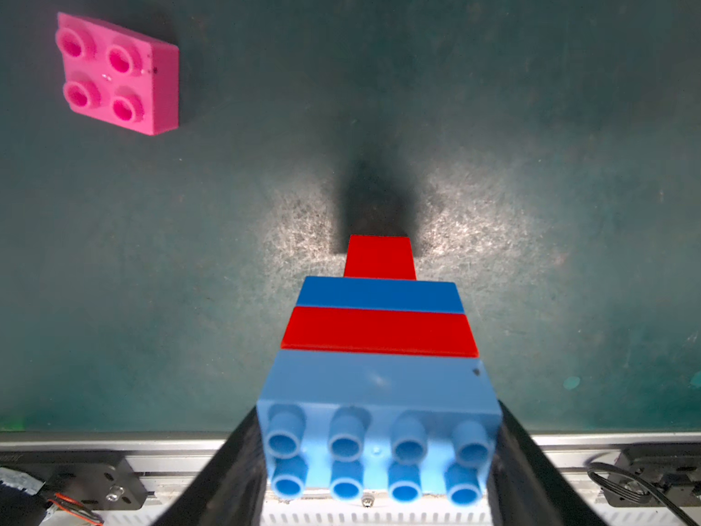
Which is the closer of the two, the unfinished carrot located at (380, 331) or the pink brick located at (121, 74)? The unfinished carrot.
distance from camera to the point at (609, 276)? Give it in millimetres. 159 millimetres.
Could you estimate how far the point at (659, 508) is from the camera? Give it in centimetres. 25 centimetres.
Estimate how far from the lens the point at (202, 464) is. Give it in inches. 11 inches.
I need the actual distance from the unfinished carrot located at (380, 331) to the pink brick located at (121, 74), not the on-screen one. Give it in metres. 0.13 metres.
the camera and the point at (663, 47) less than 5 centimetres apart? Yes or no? No.
